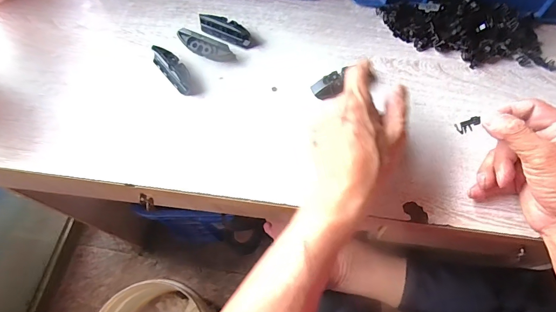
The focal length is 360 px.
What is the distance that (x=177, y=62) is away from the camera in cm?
43.3

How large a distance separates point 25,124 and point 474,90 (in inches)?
20.19

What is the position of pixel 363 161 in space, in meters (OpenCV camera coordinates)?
(0.074, 0.005, 0.300)

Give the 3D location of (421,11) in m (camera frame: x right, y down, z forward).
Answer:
(0.181, -0.181, 0.442)

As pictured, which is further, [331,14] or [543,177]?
[331,14]

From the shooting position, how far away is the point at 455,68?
42.3 cm

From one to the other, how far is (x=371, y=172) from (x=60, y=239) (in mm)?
1139

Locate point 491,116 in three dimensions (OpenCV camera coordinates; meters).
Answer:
(0.192, -0.036, 0.309)

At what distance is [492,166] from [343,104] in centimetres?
16.2

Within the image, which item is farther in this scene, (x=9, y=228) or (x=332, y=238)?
(x=9, y=228)

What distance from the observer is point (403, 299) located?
0.505m

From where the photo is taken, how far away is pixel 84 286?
1.104 m

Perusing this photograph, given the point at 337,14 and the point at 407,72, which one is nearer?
the point at 407,72

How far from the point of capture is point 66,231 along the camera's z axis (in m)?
1.137

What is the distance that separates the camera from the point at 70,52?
1.518 feet

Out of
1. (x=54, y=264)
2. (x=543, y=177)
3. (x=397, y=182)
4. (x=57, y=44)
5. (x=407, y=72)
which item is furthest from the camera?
(x=54, y=264)

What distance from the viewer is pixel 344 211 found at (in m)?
0.295

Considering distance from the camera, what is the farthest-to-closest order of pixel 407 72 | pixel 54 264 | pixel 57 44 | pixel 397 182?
1. pixel 54 264
2. pixel 57 44
3. pixel 407 72
4. pixel 397 182

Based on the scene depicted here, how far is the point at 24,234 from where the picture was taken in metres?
1.146

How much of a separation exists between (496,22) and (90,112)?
48.8 centimetres

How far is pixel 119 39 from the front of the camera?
1.534ft

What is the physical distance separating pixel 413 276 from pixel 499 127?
28.9cm

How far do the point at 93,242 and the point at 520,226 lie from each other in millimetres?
1191
